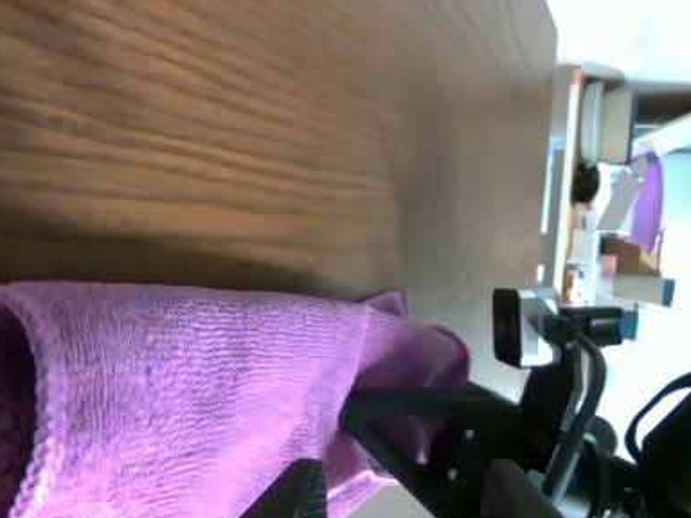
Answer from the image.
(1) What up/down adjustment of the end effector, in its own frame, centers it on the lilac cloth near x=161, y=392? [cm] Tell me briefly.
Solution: Move 2.0 cm down.
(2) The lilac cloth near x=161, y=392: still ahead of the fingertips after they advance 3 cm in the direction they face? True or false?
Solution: True.
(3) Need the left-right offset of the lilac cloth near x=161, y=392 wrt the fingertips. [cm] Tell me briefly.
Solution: My estimate is 6.0 cm left.
